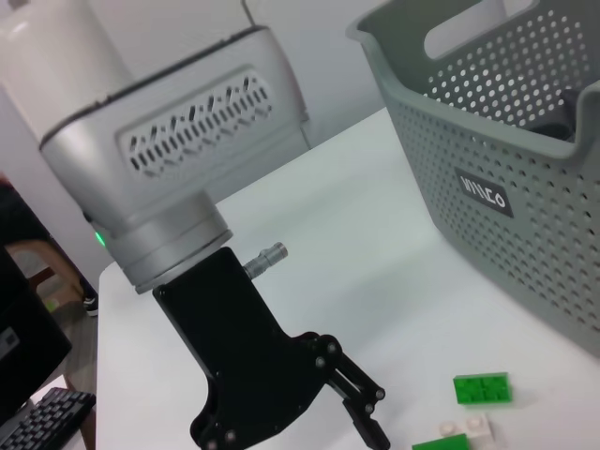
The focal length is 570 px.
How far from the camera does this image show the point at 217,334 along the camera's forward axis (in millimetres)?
288

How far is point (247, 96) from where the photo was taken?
25.8cm

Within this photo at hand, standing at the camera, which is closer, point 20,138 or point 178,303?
point 178,303

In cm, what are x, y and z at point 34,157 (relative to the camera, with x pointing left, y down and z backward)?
(36.5, -9.5, -77.1)

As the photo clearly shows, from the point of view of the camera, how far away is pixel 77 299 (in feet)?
8.43

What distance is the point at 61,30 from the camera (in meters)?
0.26

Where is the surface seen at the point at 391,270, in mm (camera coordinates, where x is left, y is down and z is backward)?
(-75, 37, -497)

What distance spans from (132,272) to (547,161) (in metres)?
0.21

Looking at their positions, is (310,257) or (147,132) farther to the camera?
(310,257)

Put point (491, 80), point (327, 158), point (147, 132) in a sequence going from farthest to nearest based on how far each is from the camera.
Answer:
point (327, 158) → point (491, 80) → point (147, 132)

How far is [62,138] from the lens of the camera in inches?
9.38

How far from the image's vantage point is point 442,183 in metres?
0.41

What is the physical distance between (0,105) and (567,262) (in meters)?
0.71

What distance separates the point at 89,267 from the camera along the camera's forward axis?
0.86 m

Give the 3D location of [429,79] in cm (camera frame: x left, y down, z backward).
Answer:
(-11.0, -13.3, -50.8)

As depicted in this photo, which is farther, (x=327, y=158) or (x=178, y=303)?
(x=327, y=158)

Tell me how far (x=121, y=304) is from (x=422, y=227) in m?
0.36

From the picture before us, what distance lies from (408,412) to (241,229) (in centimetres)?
37.1

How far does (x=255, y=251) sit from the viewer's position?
628 millimetres

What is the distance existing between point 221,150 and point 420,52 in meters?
0.30

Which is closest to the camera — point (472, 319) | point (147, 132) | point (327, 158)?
point (147, 132)

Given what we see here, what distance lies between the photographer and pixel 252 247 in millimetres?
640

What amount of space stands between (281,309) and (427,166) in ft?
0.62
